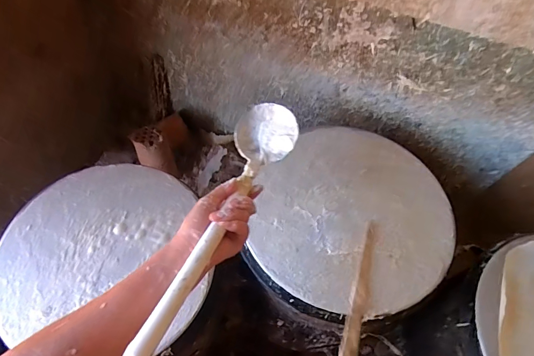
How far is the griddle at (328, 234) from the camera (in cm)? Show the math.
Edges: (249, 226), (456, 226)
Physical size ≈ 36.5 cm
Size in the image = 456 − 249 = 207 px
Focal length ≈ 350 px
Depth = focal length × physical size / size in the image = 350 × 36.5 / 207 = 61.7 cm
